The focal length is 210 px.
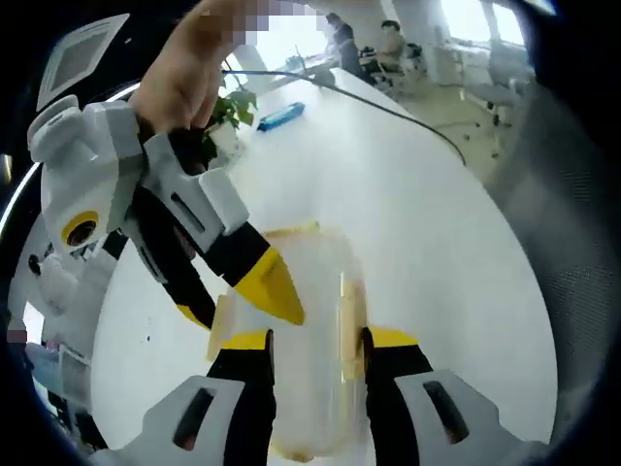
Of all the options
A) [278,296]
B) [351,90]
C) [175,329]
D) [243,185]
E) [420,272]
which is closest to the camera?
[278,296]

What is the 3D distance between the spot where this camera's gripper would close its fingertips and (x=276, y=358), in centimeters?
11.2

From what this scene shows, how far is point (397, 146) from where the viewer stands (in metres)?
0.328

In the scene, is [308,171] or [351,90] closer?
[308,171]

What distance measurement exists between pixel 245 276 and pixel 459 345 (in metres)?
0.184

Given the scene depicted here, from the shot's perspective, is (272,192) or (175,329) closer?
(175,329)

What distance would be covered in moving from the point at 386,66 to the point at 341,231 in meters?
2.855

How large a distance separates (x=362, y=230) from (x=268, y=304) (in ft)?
0.559

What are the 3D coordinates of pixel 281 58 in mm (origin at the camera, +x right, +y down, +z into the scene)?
(-614, -3115, 2651)

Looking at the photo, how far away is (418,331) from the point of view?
156mm

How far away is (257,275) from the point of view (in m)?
0.102

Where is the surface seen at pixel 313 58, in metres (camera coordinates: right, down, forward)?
(-0.034, -2.523, 2.181)

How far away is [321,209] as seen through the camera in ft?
0.976

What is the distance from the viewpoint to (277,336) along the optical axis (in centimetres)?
20.4

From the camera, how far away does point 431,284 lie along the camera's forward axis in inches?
6.96

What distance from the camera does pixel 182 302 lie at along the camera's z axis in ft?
0.420

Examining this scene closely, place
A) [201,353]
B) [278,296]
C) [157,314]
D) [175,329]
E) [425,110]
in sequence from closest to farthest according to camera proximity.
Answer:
[278,296]
[201,353]
[175,329]
[157,314]
[425,110]

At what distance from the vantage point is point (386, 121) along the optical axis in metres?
0.397

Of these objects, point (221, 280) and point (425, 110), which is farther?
point (425, 110)

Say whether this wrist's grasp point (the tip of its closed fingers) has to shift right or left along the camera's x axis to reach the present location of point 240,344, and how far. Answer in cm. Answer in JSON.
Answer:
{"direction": "left", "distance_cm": 3.3}

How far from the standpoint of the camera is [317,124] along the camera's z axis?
0.512m

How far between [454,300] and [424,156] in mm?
234

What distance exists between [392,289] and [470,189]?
17.8 cm

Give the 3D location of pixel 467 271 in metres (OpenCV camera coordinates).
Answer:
(0.154, 0.039, 0.167)

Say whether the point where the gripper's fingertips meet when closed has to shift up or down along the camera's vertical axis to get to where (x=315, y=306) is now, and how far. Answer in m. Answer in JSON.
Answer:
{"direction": "down", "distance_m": 0.027}

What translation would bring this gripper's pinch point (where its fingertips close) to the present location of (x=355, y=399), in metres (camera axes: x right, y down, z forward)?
(0.038, 0.098, 0.013)

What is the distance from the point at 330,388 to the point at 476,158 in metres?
1.817
